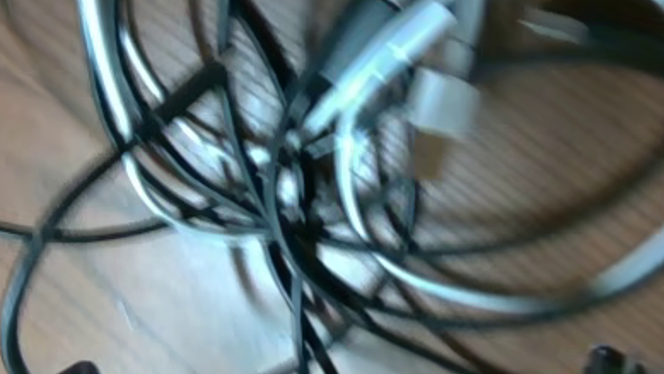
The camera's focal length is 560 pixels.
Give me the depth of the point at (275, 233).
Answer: 189 millimetres
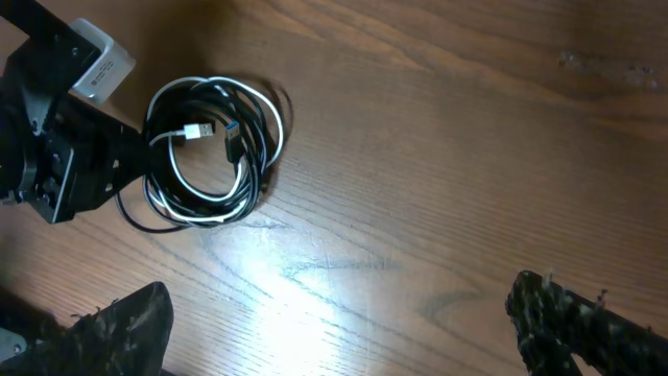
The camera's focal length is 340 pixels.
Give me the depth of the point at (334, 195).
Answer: 330 millimetres
